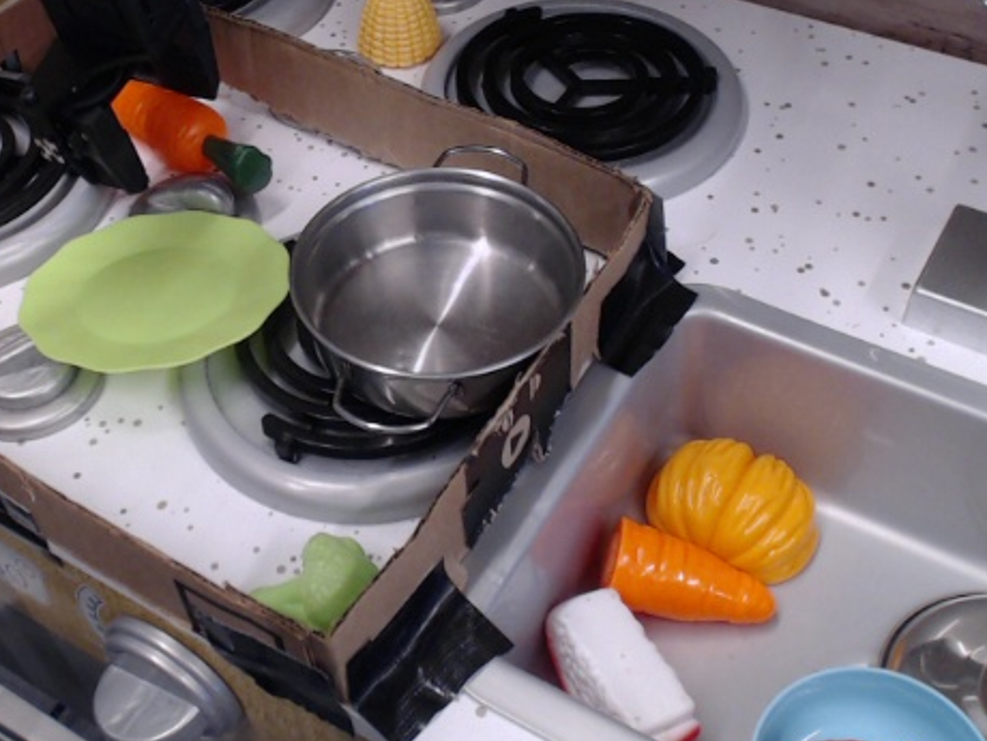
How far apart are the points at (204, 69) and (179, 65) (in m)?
0.01
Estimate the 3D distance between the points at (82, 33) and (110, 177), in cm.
6.6
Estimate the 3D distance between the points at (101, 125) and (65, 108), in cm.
1.5
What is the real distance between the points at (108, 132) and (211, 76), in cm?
6.6
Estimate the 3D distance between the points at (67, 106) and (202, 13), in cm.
7.5
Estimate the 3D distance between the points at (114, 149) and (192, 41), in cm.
6.0
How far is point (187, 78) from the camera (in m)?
0.55
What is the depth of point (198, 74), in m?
0.54
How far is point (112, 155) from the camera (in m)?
0.50
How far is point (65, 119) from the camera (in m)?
0.49
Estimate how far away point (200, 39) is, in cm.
52.9
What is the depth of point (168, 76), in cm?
55.6
